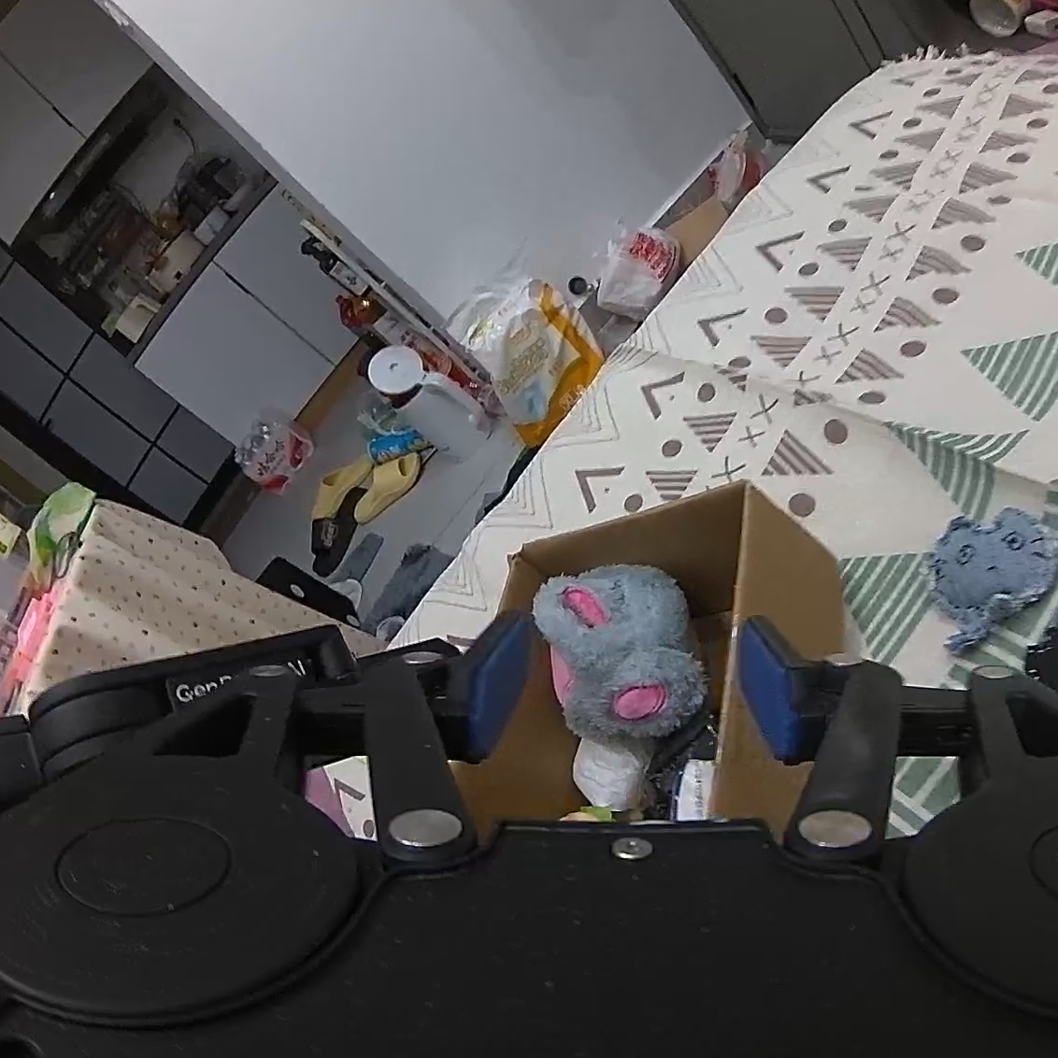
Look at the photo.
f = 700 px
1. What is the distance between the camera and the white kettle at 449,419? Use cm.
148.7 cm
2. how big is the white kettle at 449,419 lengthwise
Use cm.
30.8 cm
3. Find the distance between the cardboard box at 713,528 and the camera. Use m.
0.315 m
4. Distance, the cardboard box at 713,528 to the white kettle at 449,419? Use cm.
125.5 cm
